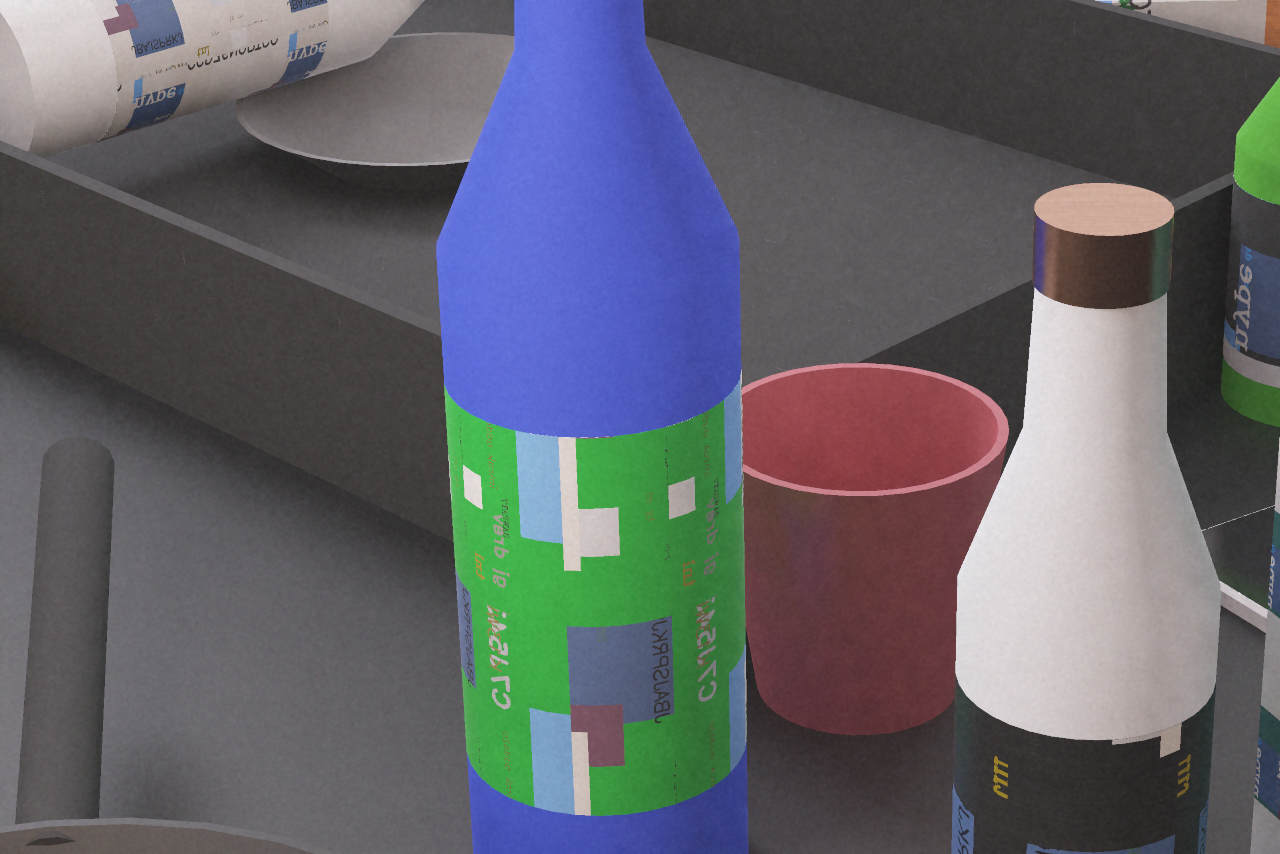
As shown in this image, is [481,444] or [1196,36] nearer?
[481,444]

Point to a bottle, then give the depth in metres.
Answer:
(1089, 569), 0.686 metres

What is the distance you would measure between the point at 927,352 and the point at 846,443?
6.2 cm

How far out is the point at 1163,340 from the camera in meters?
0.680

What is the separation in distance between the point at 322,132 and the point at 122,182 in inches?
3.59

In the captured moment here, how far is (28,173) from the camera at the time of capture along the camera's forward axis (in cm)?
114.9

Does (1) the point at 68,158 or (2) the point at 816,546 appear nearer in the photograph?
(2) the point at 816,546

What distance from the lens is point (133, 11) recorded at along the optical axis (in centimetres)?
125.8

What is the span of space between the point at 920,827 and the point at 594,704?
0.413ft

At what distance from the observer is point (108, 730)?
0.932 m

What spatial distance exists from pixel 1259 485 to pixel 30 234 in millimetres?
459

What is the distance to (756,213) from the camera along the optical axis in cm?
127.2

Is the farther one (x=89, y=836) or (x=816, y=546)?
(x=816, y=546)

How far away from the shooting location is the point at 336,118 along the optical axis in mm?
1369

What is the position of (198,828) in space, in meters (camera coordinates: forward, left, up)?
(0.802, 0.114, -0.103)

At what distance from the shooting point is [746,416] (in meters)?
0.931

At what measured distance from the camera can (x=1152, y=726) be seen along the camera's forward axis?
699 mm

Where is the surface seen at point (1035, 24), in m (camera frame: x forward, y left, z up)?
(1.297, -0.165, 0.167)
